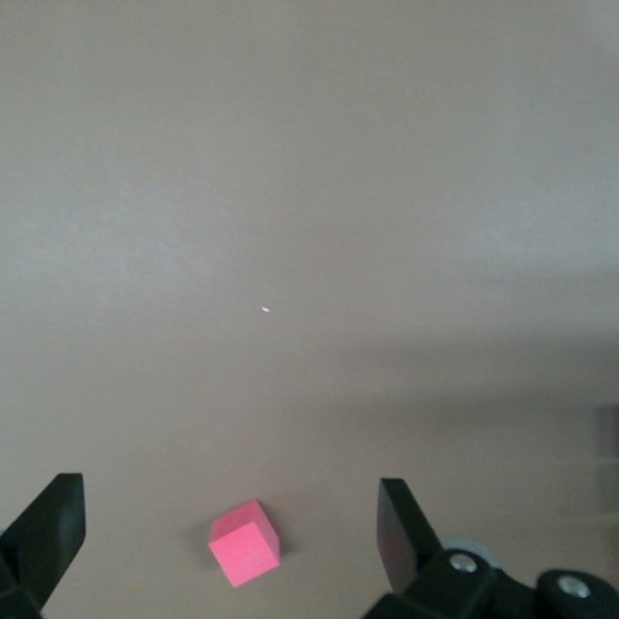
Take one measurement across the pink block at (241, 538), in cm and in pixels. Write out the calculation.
True span: about 8.0 cm
Edges: (227, 512), (261, 574)
Apparent span = sqrt((261 - 227)^2 + (574 - 512)^2) = 71 px
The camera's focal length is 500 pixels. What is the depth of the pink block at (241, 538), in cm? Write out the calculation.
Depth = focal length * true span / apparent span = 500 * 8.0 / 71 = 56.3 cm
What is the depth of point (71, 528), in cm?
14.2
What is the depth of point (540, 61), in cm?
59.0
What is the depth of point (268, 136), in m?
0.599
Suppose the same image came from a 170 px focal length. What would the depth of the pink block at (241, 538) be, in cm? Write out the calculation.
Depth = focal length * true span / apparent span = 170 * 8.0 / 71 = 19.2 cm
